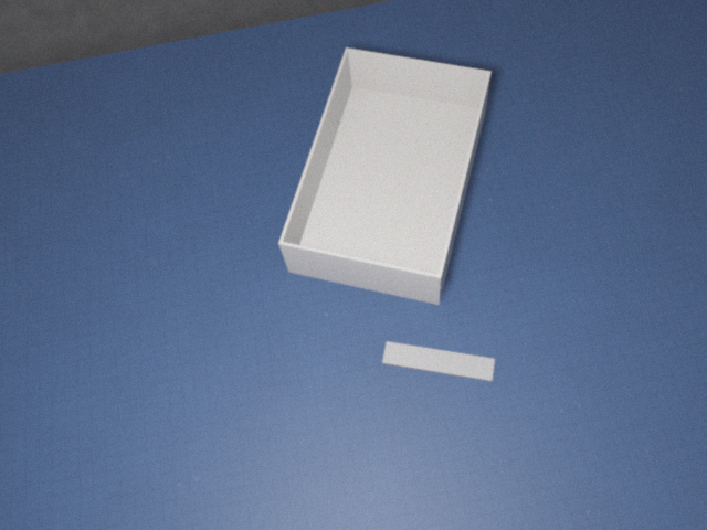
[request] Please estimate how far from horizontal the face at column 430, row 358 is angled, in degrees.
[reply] 0
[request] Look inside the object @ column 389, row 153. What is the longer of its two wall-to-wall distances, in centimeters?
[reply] 25
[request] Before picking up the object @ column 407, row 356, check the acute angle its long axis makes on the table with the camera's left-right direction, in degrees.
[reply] 11
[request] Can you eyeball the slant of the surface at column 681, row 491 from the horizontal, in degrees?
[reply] 0
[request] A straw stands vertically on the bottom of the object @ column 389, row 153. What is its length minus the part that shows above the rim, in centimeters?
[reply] 6
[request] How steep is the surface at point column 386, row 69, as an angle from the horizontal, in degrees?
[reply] 90
